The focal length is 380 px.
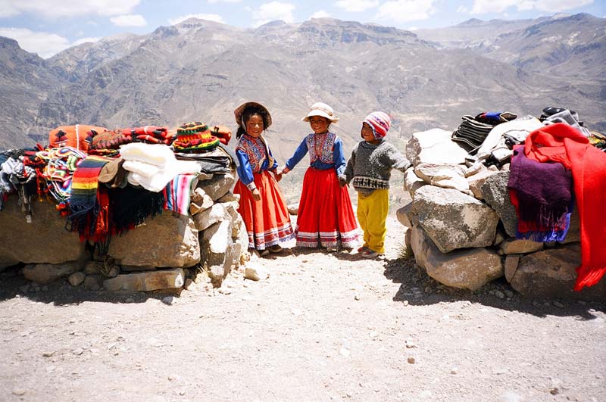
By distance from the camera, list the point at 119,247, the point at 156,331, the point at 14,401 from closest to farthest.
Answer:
the point at 14,401
the point at 156,331
the point at 119,247

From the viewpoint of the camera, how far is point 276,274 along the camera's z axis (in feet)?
12.9

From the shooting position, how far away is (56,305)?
3.03 metres

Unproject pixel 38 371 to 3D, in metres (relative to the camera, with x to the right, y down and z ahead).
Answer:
(-1.60, 1.03, 2.30)

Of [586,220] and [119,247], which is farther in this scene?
[119,247]

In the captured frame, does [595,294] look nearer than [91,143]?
Yes

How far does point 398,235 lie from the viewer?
5.70 meters

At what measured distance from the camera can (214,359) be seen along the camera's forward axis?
8.14ft

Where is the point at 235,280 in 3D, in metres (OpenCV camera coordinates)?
(-0.66, 0.77, 3.68)

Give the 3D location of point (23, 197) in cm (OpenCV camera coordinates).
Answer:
(-224, -2, 304)

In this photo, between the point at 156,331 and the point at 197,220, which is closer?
the point at 156,331

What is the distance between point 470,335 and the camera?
268 centimetres

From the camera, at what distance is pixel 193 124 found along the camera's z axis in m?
3.75

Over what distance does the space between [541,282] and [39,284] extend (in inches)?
164

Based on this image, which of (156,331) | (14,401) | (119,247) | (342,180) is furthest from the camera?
(342,180)

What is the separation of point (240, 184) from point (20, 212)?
200 centimetres

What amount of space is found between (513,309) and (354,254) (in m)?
1.84

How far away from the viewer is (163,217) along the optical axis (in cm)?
323

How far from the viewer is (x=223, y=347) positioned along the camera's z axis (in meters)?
2.61

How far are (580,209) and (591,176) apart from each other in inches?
9.9

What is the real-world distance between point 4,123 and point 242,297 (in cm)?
8417

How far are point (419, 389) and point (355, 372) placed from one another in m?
0.39

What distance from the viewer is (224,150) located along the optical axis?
3.83 m
